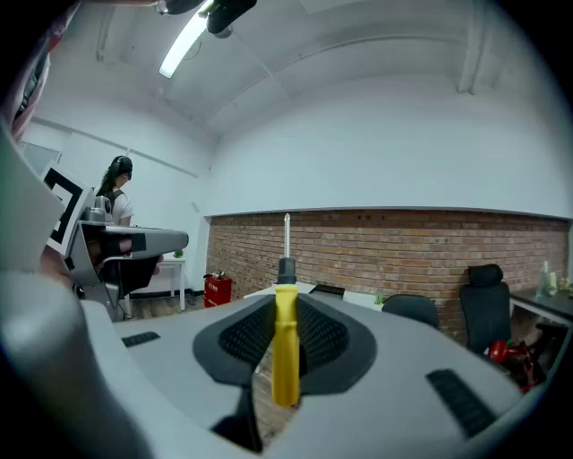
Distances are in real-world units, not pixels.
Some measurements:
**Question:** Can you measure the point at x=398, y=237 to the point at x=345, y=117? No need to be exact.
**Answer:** The distance is about 121cm.

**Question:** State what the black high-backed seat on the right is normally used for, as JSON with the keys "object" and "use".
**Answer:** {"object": "office chair", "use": "sitting at a desk"}

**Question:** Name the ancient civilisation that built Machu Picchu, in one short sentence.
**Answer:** Machu Picchu was built by the Inca.

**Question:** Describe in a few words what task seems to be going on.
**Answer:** Handling a hand tool with a gripper

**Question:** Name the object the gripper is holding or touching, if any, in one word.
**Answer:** screwdriver

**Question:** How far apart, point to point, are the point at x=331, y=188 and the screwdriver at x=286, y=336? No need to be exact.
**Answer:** Looks like 110cm.

